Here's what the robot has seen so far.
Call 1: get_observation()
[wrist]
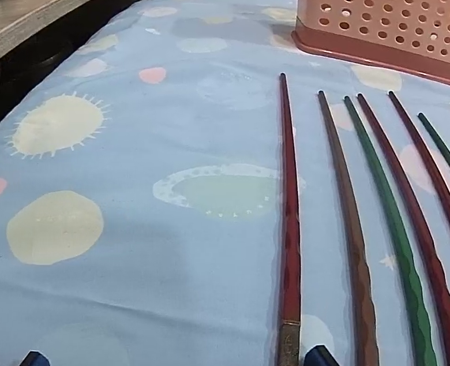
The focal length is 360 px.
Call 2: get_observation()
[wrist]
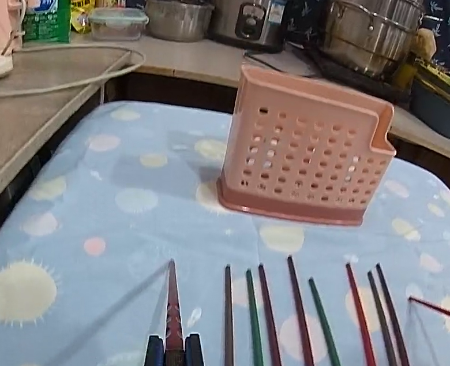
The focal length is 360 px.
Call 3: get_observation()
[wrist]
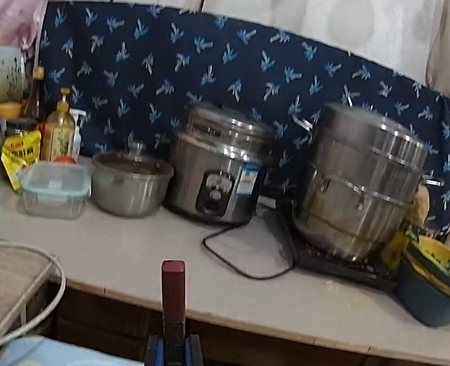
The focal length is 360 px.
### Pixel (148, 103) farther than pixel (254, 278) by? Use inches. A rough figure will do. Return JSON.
{"answer_in": 15}

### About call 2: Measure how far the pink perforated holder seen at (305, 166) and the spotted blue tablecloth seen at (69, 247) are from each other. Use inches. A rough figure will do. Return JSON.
{"answer_in": 10}

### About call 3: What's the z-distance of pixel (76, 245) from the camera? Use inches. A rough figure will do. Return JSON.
{"answer_in": 24}

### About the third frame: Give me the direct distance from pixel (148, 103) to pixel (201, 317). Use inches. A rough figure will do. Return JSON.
{"answer_in": 28}

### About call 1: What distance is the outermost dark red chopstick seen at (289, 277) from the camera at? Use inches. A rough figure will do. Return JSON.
{"answer_in": 5}

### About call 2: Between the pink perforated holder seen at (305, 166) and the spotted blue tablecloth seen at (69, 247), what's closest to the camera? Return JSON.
{"answer": "spotted blue tablecloth"}

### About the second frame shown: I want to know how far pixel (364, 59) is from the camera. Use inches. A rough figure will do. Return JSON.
{"answer_in": 34}

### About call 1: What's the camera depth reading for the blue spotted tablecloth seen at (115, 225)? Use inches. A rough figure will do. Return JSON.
{"answer_in": 6}

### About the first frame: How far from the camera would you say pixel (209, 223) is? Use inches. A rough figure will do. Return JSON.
{"answer_in": 6}

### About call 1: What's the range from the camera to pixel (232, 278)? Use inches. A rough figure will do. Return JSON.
{"answer_in": 5}

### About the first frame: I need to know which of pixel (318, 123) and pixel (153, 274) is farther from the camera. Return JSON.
{"answer": "pixel (318, 123)"}

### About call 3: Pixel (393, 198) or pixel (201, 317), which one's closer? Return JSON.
{"answer": "pixel (201, 317)"}

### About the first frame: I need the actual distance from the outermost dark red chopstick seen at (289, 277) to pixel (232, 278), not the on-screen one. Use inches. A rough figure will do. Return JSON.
{"answer_in": 1}

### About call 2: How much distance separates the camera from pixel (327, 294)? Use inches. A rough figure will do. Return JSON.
{"answer_in": 13}

